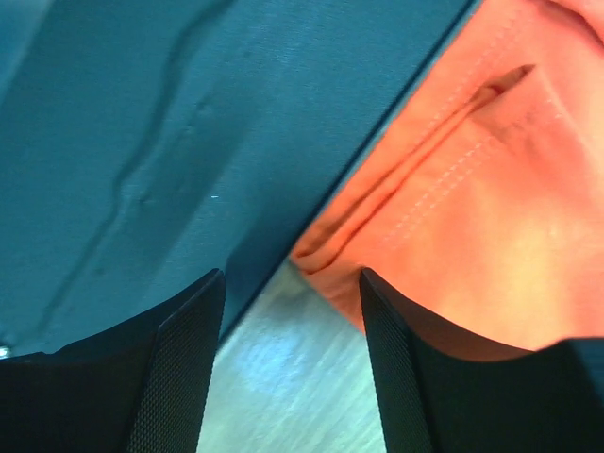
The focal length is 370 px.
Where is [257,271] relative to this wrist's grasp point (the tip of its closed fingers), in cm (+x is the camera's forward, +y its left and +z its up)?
(0.3, 1.4, 0.2)

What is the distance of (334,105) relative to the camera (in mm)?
138

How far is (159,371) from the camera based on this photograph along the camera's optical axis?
0.084 metres

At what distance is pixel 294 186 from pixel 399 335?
76mm

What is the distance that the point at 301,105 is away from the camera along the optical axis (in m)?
0.138

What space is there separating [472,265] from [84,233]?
15.8 cm

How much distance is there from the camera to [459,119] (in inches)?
5.49

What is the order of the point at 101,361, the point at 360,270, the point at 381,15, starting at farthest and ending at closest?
the point at 360,270 > the point at 381,15 > the point at 101,361

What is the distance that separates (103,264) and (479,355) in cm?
14.2

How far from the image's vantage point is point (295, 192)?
145mm

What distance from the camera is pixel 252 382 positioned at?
6.47 inches

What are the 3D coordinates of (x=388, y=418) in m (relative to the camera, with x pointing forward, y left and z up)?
(0.101, -0.023, -0.051)

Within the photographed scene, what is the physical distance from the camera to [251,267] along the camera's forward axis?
0.499ft

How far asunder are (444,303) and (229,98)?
11.9cm

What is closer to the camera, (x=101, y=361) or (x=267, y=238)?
(x=101, y=361)

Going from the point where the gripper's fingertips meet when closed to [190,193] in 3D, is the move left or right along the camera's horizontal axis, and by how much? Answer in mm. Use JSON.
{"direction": "left", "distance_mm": 39}

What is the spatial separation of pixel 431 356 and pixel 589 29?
0.462 feet

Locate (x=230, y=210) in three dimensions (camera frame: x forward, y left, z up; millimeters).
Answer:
(147, 29, 7)

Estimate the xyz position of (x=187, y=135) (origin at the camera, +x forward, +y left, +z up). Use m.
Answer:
(0.140, 0.044, 0.035)

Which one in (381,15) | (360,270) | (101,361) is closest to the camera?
(101,361)

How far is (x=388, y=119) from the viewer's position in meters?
0.139

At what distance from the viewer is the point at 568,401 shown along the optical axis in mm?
36

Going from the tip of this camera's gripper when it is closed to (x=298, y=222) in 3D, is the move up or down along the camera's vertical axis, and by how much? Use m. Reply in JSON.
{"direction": "up", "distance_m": 0.022}

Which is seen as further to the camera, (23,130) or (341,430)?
(341,430)

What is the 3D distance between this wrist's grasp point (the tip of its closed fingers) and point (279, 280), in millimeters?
7

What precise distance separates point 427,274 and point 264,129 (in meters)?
0.087

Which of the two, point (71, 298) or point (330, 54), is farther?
point (71, 298)
